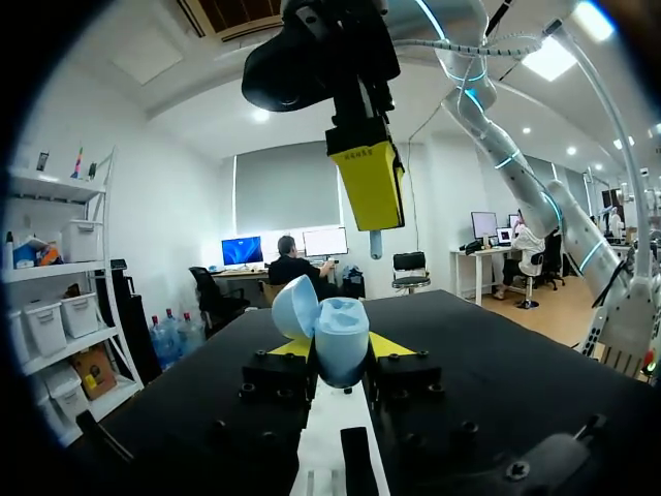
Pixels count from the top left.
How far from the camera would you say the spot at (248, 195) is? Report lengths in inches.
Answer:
116.2 inches
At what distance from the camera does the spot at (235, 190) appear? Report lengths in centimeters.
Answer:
296.1 centimeters
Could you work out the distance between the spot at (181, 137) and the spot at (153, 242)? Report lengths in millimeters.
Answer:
1381 millimeters
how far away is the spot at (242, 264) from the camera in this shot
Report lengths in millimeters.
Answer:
2759 millimeters
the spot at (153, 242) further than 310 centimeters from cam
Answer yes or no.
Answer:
No
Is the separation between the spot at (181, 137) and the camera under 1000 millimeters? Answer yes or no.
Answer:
No
